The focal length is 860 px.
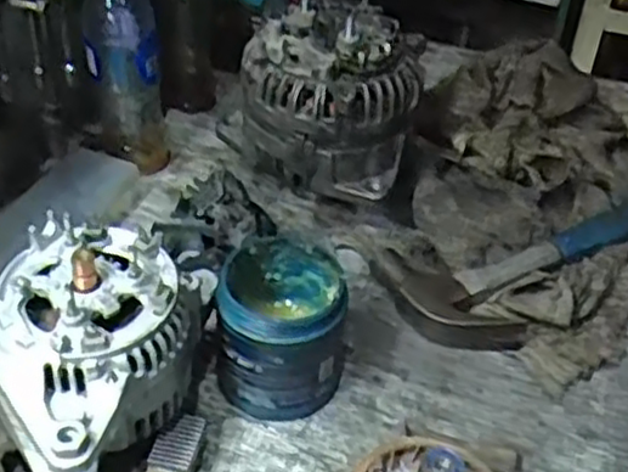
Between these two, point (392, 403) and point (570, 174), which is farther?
point (570, 174)

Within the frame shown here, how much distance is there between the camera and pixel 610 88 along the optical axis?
1.002 m

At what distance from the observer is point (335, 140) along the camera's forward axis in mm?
718

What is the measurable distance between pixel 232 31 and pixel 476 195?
341 mm

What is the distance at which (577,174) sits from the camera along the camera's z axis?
2.770 feet

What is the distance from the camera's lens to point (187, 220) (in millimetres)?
751

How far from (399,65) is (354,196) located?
120 millimetres

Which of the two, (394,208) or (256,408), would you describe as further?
(394,208)

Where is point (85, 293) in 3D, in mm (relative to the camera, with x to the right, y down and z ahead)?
(-139, 35, 523)

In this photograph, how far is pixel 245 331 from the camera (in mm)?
581

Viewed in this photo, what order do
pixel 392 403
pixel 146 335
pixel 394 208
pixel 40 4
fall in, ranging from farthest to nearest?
pixel 394 208, pixel 392 403, pixel 40 4, pixel 146 335

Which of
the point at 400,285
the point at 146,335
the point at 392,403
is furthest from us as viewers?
the point at 400,285

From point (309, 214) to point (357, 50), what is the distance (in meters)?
0.177

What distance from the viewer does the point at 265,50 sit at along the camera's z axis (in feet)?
2.419

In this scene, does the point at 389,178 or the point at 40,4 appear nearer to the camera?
the point at 40,4

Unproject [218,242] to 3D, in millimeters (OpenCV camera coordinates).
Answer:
(-81, 6, 722)

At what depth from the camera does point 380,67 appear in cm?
71.1

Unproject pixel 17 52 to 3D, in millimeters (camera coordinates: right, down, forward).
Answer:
(-243, -150, 696)

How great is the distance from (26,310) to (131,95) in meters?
0.317

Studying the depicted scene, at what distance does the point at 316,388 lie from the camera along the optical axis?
0.621 meters

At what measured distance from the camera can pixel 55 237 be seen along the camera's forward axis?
557mm

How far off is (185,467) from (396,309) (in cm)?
23.4

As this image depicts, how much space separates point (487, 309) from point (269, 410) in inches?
8.27
